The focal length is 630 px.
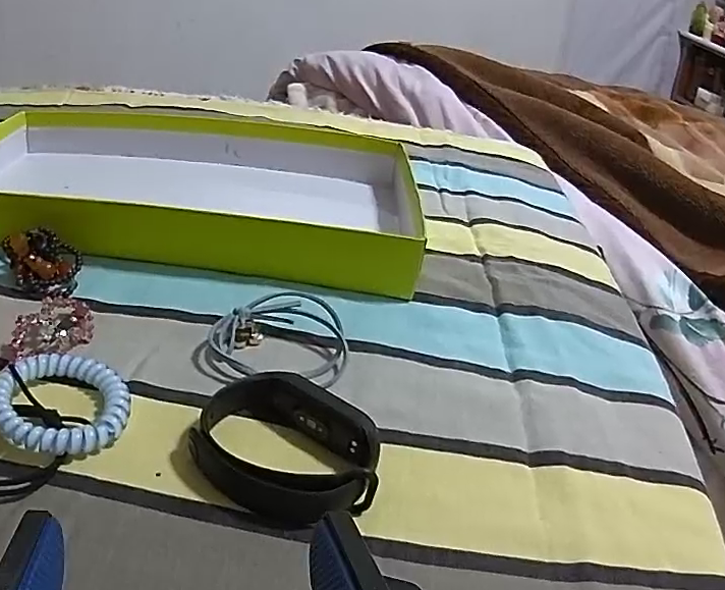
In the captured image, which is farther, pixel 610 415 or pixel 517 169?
pixel 517 169

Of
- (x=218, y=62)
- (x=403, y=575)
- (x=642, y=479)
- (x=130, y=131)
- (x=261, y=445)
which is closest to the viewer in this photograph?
(x=403, y=575)

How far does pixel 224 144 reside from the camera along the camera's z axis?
42.6 cm

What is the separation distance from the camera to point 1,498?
0.556ft

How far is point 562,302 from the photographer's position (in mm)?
342

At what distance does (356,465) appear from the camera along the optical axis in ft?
0.712

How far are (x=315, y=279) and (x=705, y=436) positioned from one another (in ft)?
1.098

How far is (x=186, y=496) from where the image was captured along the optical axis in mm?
190

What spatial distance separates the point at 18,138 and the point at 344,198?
23.9cm

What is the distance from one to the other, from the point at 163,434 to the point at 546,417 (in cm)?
16.0

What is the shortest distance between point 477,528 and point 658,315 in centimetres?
35.1

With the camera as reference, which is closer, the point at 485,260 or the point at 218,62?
the point at 485,260

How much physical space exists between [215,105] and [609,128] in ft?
1.814

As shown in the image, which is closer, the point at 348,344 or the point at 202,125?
the point at 348,344

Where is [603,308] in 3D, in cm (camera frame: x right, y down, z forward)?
(14.4, 0.4, 35.2)

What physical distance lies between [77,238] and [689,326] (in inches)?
17.84

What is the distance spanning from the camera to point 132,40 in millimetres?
1306

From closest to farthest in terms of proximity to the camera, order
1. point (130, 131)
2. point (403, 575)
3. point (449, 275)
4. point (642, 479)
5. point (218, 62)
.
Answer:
point (403, 575) < point (642, 479) < point (449, 275) < point (130, 131) < point (218, 62)

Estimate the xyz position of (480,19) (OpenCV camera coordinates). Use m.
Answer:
(0.385, -0.792, 1.696)

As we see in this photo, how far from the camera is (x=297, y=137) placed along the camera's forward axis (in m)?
0.427

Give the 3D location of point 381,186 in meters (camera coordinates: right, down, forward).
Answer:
(0.015, -0.075, 0.436)

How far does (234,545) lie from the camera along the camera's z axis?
0.178 m

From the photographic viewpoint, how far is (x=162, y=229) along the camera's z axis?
0.969 ft
